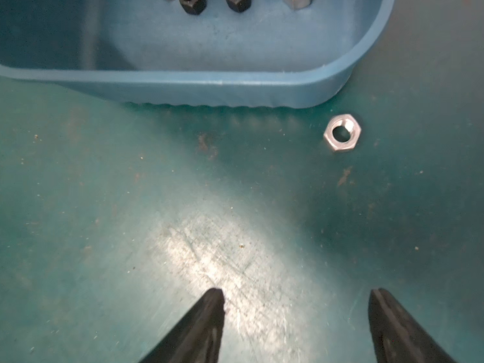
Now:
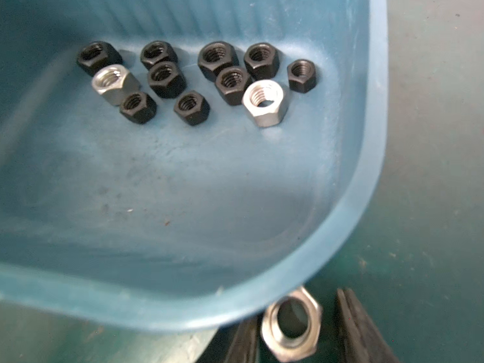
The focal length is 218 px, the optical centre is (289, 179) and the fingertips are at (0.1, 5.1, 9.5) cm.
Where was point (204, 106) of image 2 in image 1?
out of view
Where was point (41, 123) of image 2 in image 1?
[111, 22]
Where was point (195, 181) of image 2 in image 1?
[254, 57]
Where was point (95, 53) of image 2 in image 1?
out of view
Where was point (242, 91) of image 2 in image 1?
out of view
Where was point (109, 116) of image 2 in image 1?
[167, 11]
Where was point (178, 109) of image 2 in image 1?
out of view
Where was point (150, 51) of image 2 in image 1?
out of view
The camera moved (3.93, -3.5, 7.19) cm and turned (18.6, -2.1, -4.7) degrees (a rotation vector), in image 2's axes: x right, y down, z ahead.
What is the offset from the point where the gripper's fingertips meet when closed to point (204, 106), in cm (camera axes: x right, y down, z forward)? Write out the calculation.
In image 1: out of view, so can't triangulate
Depth: about 14.5 cm
Right of the camera: about -5.7 cm
Down from the camera: about -4.5 cm
Offset = (right, down, depth) - fingertips = (-5.7, -4.5, 14.5) - (0.1, 5.1, 9.5) = (-5.8, -9.6, 5.0) cm
Between the fingers? no
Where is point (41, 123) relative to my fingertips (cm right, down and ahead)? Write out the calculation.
In image 1: (111, 22)
Lens distortion: small
With the camera's turn undone = (111, 22) rotated by (-18.6, 2.1, 4.7) degrees = (158, 103)
Parallax in x = 158 - 41 = 117 px
Pixels from centre = 158 - 289 = -131 px
Depth = (focal length * move right - pixels from centre * move ahead) / parallax = (218 * 3.93 - (-131) * 7.19) / 117 = (856.74 - (-941.89)) / 117 = 1798.63 / 117 = 15.4 cm
Right of the camera: about -17.6 cm
Down from the camera: about -3.6 cm
Offset = (right, down, depth) - fingertips = (-17.6, -3.6, 15.4) - (0.1, 5.1, 9.5) = (-17.7, -8.7, 5.9) cm
Between the fingers? no
